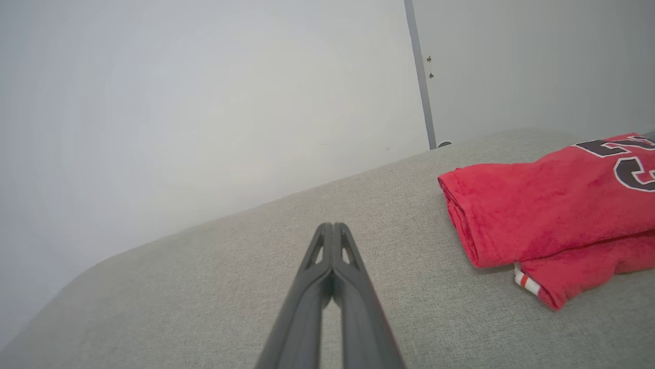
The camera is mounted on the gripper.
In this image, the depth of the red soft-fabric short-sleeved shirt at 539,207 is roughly 23.0 cm.
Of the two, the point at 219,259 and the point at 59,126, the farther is the point at 59,126.
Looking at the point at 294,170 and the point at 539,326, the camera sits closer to the point at 539,326.
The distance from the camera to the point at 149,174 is 71.2 cm.
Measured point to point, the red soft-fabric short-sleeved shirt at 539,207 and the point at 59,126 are 99.3 cm apart.
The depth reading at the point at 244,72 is 59.6 cm.
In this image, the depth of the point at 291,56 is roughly 58.2 cm.
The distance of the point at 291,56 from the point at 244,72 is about 11.3 cm.
